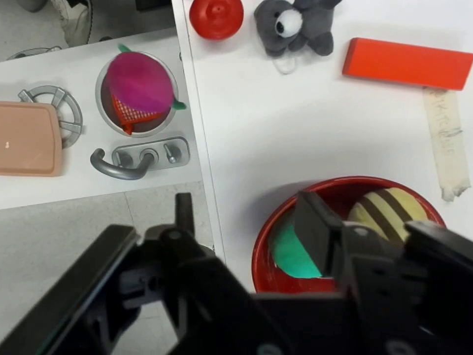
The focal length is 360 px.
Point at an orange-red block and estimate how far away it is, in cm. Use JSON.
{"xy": [393, 62], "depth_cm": 29.4}
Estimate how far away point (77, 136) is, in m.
0.730
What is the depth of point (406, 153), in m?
0.328
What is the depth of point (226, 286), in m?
0.091
